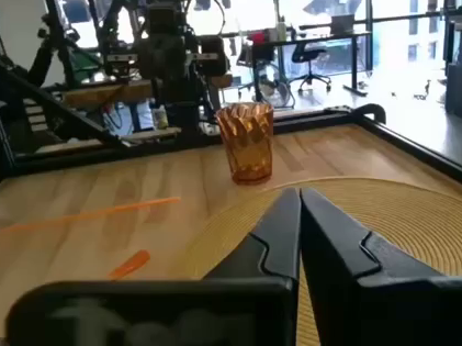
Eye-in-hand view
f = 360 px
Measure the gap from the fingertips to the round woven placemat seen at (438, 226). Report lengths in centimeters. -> 35.6
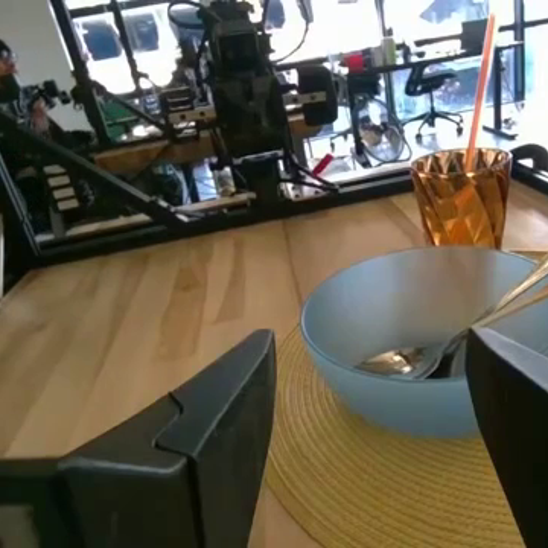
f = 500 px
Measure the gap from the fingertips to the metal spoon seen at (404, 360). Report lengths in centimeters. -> 26.4
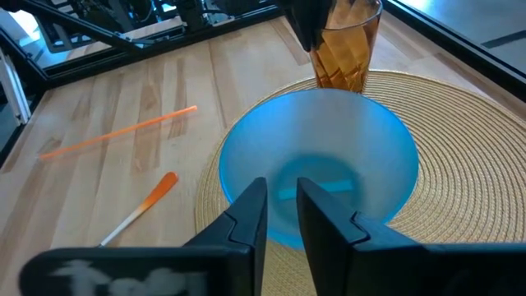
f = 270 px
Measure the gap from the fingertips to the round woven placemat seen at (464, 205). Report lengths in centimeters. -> 22.9
